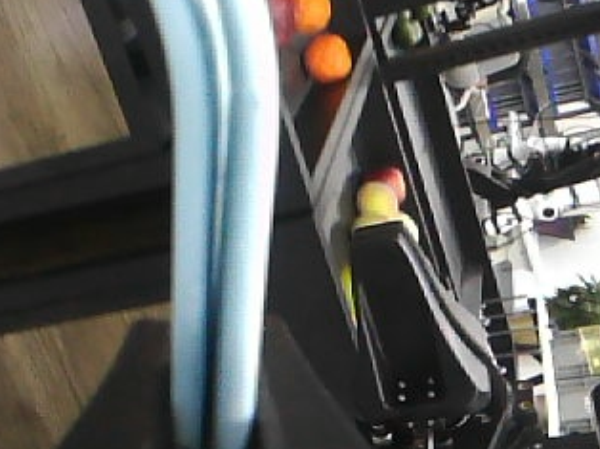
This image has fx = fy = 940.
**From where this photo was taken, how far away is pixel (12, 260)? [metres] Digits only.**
1.341

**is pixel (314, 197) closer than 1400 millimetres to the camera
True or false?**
True.

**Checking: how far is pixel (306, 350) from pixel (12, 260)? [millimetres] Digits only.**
464

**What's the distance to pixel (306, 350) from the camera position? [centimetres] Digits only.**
117.6

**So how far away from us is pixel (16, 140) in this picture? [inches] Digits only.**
47.5

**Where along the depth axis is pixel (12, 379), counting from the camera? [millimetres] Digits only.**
1350

